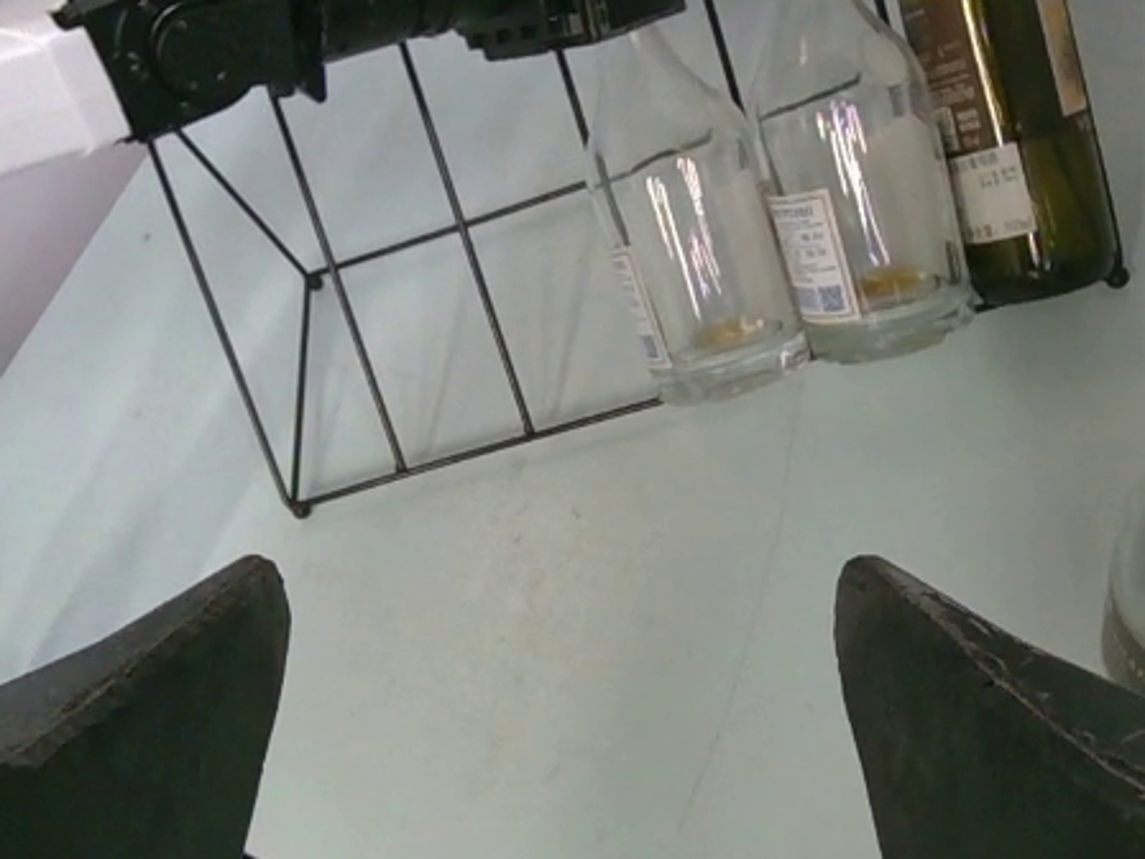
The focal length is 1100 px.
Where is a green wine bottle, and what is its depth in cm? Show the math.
Location: (985, 14)
Endpoints: (927, 71), (1071, 37)
Span in the image = √((1071 - 927)² + (71 - 37)²) = 148 px
Real span ≈ 6.9 cm
Depth = focal length × real span / span in the image = 1100 × 6.9 / 148 = 51.3 cm
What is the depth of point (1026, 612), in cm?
53.0
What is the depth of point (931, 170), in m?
0.55
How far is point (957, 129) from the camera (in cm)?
54.7
